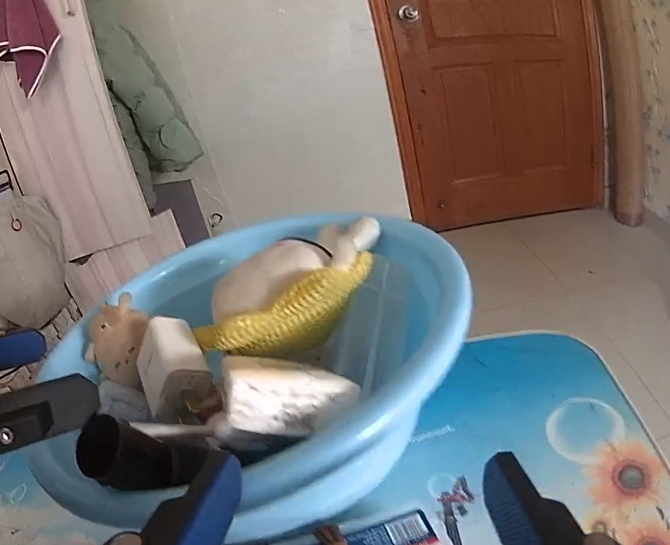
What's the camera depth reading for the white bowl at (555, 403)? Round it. I can't see the white bowl here.
Find the light blue basin. Give the pixel, then the depth in inches. (424, 375), 6 inches
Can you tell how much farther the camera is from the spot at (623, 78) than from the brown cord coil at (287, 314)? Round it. No brown cord coil in view, so I can't say.
